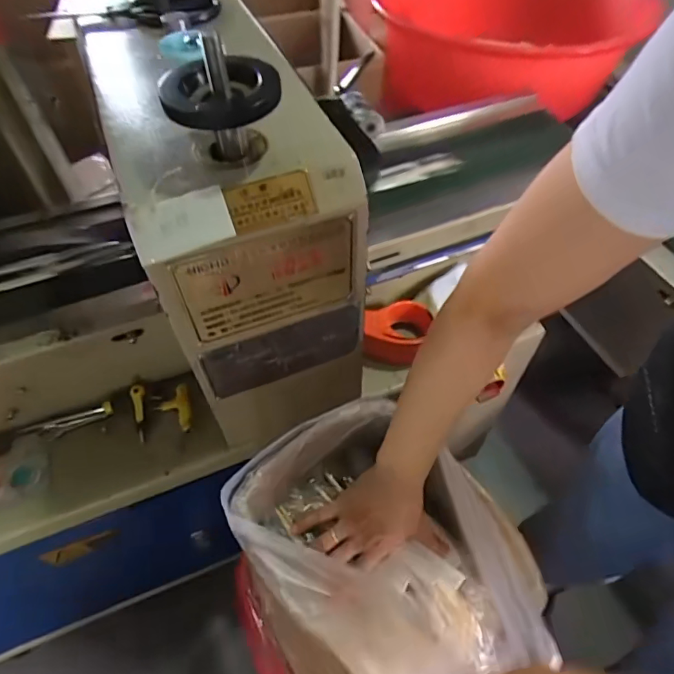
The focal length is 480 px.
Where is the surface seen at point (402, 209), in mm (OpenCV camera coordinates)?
(101, -197, 740)

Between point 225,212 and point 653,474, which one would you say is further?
point 653,474

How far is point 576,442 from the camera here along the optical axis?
1.380 meters

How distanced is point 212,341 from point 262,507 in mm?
202

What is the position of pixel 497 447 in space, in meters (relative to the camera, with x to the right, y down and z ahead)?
(0.463, 0.319, 1.385)

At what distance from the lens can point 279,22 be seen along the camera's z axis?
112.0 cm

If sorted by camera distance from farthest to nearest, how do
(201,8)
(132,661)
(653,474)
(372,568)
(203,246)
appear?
(132,661), (201,8), (372,568), (653,474), (203,246)

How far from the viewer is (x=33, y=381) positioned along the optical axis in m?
0.631

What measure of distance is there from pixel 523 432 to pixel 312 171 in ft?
3.920

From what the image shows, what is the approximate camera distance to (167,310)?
0.441m

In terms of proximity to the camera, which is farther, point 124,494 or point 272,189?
point 124,494

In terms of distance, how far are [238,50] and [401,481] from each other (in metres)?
0.569

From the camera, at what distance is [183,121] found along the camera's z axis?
37.1 cm

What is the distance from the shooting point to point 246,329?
0.503m

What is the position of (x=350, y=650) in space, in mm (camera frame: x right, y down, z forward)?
(12, 273, 418)

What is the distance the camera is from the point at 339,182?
42.6cm

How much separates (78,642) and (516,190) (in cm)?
125.7

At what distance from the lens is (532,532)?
69.4cm

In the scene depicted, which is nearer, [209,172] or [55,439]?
[209,172]

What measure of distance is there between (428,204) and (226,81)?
44.0 cm

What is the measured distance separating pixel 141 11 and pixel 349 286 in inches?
17.78

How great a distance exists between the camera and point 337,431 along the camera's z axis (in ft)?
1.767

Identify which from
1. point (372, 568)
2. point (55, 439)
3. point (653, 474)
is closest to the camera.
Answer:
point (653, 474)
